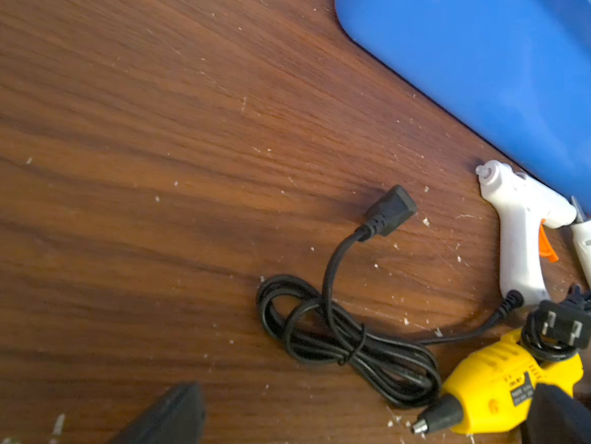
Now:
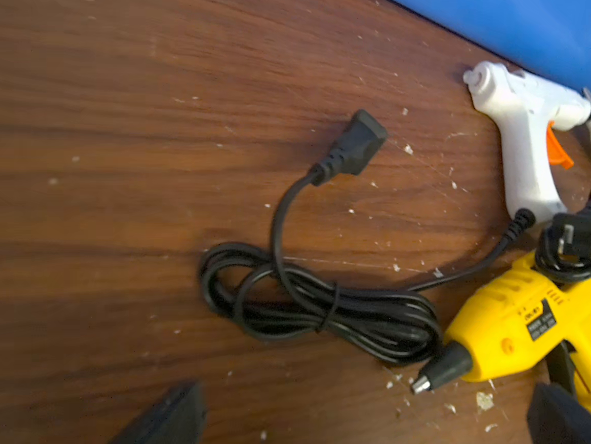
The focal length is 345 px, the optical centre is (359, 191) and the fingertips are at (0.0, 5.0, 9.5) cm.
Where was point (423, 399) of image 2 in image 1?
[416, 442]
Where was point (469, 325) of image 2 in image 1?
[463, 382]
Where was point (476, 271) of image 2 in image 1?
[470, 337]
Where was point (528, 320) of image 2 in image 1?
[512, 387]
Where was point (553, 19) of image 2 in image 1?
[553, 138]
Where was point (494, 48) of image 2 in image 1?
[503, 149]
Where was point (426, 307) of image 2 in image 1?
[430, 360]
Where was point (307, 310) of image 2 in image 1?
[340, 344]
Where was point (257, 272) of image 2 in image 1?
[306, 305]
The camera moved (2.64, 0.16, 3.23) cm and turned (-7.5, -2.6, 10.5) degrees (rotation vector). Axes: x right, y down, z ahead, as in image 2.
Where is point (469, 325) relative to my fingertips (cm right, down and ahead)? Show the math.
Same point in image 1: (463, 382)
Lens distortion: small
Without the rotation = (463, 382) rotated by (7.5, 2.6, -10.5) degrees = (502, 307)
Parallax in x = 502 - 469 = 33 px
Pixels from centre = 502 - 359 = 143 px
Depth = (focal length * move right - pixels from centre * move ahead) / parallax = (345 * 2.64 - 143 * 3.23) / 33 = (910.8 - 461.89) / 33 = 448.91 / 33 = 13.6 cm
Right of the camera ~ 4.3 cm
Down from the camera ~ 4.9 cm
From the fingertips = (right, down, depth) - fingertips = (4.3, 4.9, 13.6) - (0.0, 5.0, 9.5) = (4.3, -0.1, 4.1) cm
Is that point where the fingertips would close? no
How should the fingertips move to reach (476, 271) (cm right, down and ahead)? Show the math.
Same point in image 1: (470, 337)
Lens distortion: small, but non-square pixels can throw off triangulation
Depth by eye ~ 17.4 cm
Right of the camera ~ 5.9 cm
Down from the camera ~ 3.7 cm
From the fingertips = (right, down, depth) - fingertips = (5.9, 3.7, 17.4) - (0.0, 5.0, 9.5) = (5.9, -1.3, 7.9) cm
Is that point where the fingertips would close? no
